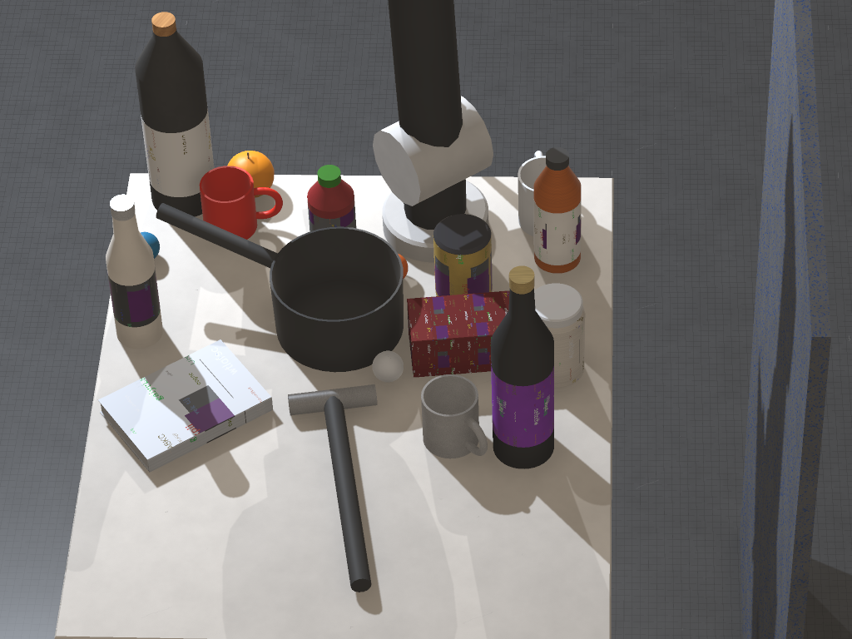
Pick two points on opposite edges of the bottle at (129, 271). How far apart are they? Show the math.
Actual span ≈ 5.7 cm
Endpoints: (108, 274), (154, 268)
Span in the image = √((154 − 108)² + (274 − 268)²) = 46 px
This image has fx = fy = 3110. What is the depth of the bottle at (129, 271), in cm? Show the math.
Distance from the camera = focal length × actual span ÷ span in the image = 3110 × 5.7 ÷ 46 = 385.4 cm
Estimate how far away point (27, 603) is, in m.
4.676
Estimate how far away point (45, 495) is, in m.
4.825
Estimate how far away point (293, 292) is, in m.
4.042
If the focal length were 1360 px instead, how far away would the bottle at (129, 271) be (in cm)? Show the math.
Distance from the camera = focal length × actual span ÷ span in the image = 1360 × 5.7 ÷ 46 = 168.5 cm
